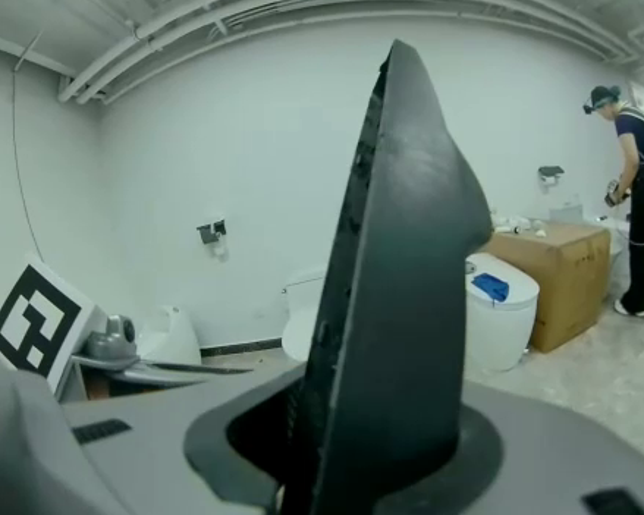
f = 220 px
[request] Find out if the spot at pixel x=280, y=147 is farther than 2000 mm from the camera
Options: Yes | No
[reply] No
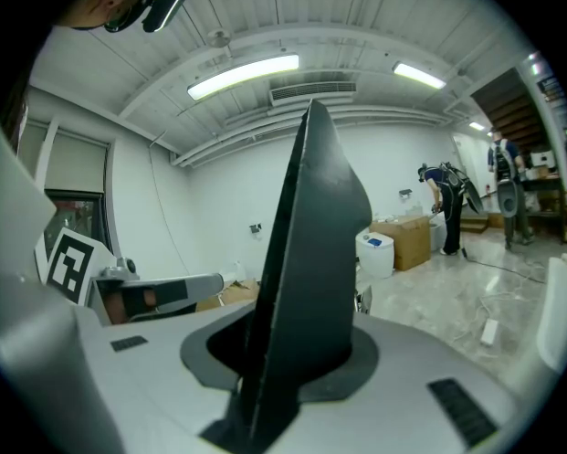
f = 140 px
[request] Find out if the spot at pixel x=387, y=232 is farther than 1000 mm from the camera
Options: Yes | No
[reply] Yes
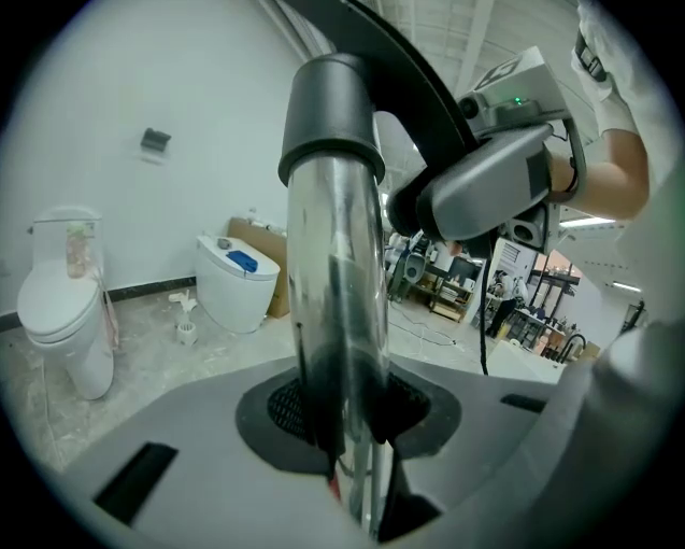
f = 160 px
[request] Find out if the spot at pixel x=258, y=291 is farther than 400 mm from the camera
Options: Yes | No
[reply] Yes
